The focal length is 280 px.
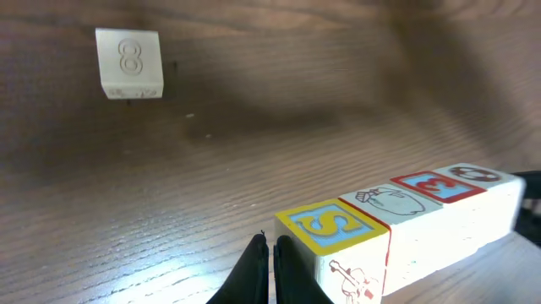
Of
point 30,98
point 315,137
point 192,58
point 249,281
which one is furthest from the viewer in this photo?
point 315,137

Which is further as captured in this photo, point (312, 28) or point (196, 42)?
point (312, 28)

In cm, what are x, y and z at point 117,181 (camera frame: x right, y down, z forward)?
(-9.3, 1.8, 16.4)

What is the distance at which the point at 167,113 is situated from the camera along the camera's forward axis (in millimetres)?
178

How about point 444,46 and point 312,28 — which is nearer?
point 312,28

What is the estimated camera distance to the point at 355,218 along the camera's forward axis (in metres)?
0.10

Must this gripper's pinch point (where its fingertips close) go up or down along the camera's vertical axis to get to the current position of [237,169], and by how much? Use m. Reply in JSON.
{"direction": "up", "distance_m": 0.022}

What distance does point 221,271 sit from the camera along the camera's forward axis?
186mm

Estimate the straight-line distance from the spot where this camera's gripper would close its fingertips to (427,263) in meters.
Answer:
0.07

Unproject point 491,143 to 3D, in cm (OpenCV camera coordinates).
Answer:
(26.8, -1.2, 33.3)

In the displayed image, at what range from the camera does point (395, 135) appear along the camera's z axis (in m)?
0.26

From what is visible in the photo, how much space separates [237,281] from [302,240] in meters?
0.03

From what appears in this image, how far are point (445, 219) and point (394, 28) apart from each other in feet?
0.76

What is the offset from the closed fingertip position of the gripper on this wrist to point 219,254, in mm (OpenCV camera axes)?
(-35, 36, 91)

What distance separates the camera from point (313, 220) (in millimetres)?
102

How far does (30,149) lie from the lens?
14.8cm

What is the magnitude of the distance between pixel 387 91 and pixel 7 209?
291mm

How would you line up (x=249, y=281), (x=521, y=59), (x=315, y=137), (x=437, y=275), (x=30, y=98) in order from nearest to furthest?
(x=249, y=281) < (x=30, y=98) < (x=315, y=137) < (x=437, y=275) < (x=521, y=59)

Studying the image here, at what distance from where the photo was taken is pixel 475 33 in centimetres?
33.4

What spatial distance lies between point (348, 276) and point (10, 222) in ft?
0.56

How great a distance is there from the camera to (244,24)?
20.6 centimetres

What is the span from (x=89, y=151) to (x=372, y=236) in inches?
6.24

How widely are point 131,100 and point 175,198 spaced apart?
0.220ft

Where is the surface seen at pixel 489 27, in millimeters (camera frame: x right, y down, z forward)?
(279, -161, 349)

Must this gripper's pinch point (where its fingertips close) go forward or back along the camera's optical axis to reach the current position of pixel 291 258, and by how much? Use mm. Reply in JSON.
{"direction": "back", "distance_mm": 21}

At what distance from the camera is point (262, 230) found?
0.20 metres

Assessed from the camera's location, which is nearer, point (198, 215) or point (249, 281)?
point (249, 281)
